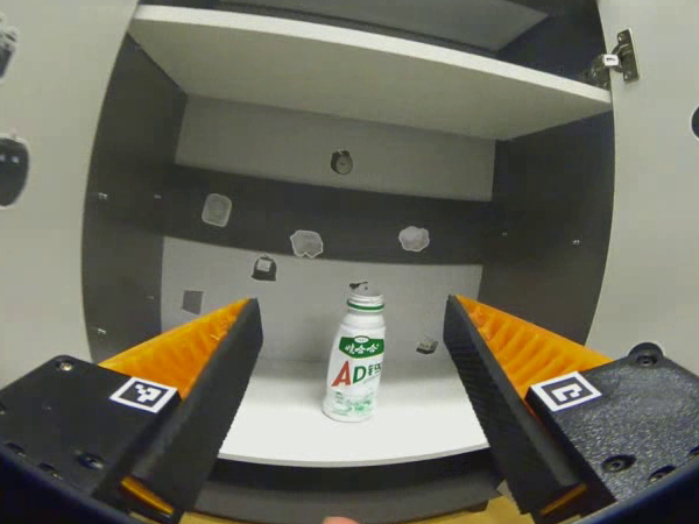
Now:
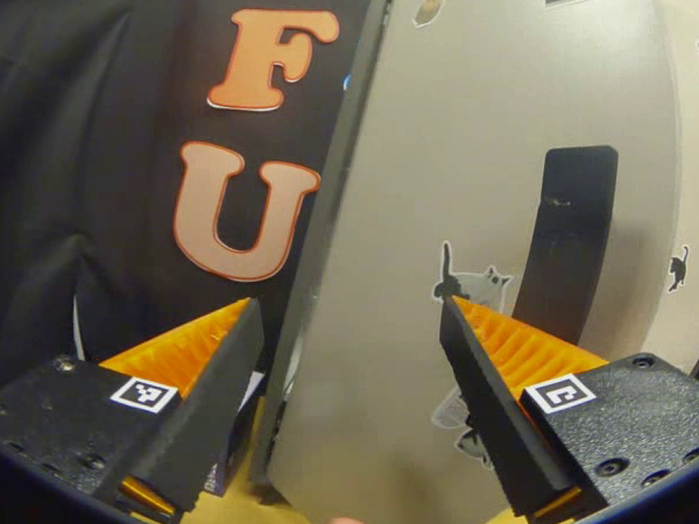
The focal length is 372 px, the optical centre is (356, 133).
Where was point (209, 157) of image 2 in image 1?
hidden
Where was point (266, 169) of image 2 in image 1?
hidden
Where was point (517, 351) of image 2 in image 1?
on the gripper
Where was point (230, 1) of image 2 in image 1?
out of view
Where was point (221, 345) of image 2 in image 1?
on the gripper
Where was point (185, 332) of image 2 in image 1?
on the gripper
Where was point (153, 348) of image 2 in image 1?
on the gripper
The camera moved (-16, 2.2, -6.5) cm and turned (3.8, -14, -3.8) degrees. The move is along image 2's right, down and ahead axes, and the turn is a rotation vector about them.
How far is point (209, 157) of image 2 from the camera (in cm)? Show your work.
In image 1: hidden, so can't triangulate
Depth ~ 76.9 cm
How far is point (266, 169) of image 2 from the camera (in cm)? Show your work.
In image 1: hidden, so can't triangulate
Depth ~ 76.8 cm
